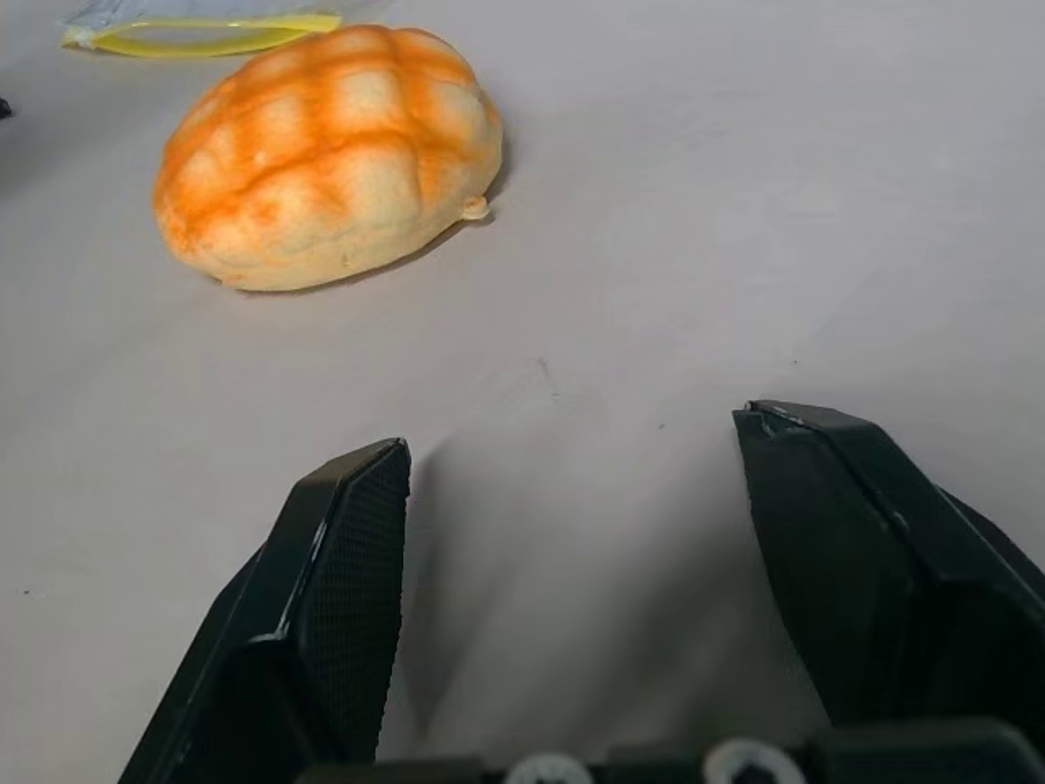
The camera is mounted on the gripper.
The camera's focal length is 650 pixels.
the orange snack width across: 84 mm
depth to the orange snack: 138 mm
